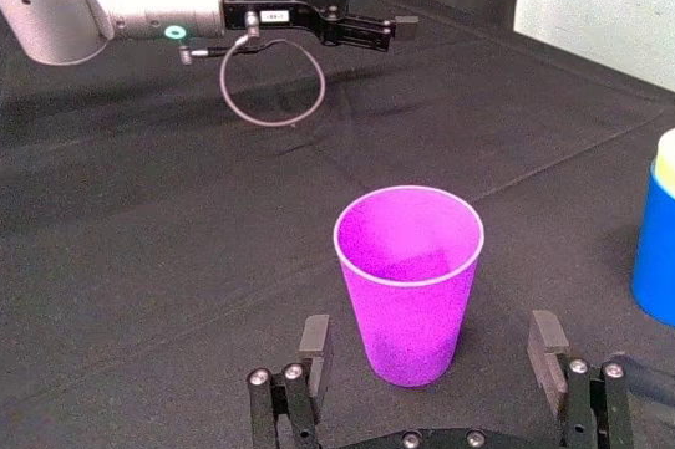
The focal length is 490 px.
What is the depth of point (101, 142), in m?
0.437
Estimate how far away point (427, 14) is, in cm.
73.4
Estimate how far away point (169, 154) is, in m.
0.417
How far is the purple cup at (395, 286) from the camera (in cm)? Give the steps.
Actual size ≈ 9.2 cm
Opposite edges: (373, 369), (422, 186)
Size in the image = sqrt((422 - 373)^2 + (369 - 186)^2) = 189 px
Depth = focal length * actual size / size in the image = 490 * 9.2 / 189 = 23.9 cm
